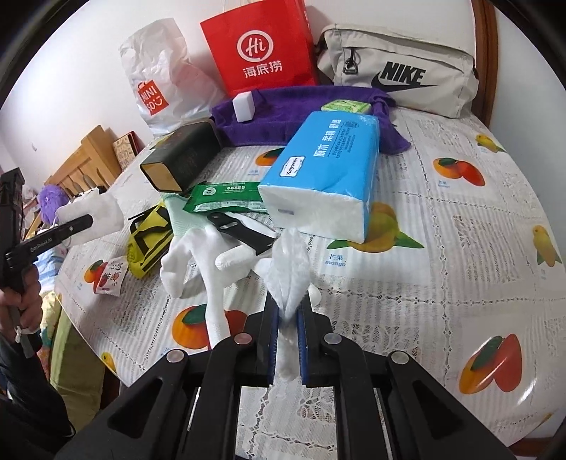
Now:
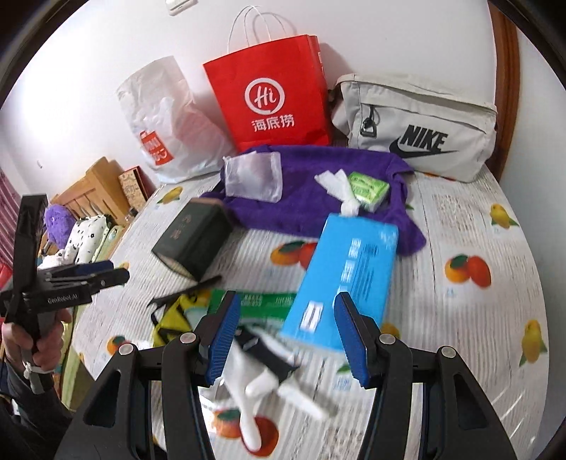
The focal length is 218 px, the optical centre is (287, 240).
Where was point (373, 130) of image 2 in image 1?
[355, 68]
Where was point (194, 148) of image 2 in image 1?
[188, 93]
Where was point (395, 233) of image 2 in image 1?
[375, 119]
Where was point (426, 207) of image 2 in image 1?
[409, 126]
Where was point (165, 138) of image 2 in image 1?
[162, 85]
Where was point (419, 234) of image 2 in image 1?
[403, 139]
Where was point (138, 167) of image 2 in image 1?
[132, 132]
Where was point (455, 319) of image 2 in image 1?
[453, 204]
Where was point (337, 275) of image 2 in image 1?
[319, 138]
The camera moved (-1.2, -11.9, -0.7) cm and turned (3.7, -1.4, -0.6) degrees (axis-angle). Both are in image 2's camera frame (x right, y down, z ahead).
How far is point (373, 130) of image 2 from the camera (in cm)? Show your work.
Same point in image 1: (355, 68)
Lens distortion: too large to triangulate
Estimated depth ≈ 34.5 cm
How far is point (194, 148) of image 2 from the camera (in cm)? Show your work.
Same point in image 1: (188, 93)
Lens distortion: too large to triangulate
Estimated depth ≈ 43.7 cm
